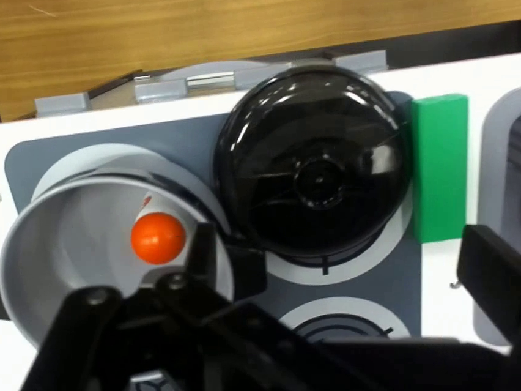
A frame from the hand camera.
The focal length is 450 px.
Which is nearer to bumping into the bottom border of the picture: the salt cellar or the black lid?
Answer: the salt cellar
Suppose the salt cellar is moved to where the green block at (x=440, y=167) now sits. Which way does it go in the image, right or left?
Answer: right
Suppose the planner mirrors the frame horizontally. Which side, right or left, holds the green block at (x=440, y=167)?
Answer: left
If the photo were rotated 180 degrees, which side would the salt cellar end up on, left or right?
Answer: right
